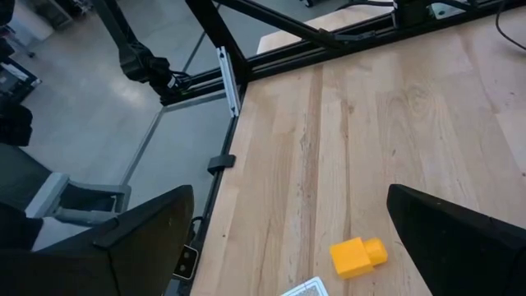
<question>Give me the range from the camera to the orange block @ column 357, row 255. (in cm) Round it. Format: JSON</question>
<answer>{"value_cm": 29}</answer>
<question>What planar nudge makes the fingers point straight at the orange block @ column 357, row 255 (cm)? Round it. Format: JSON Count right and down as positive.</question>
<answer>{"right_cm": 9, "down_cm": 15}</answer>
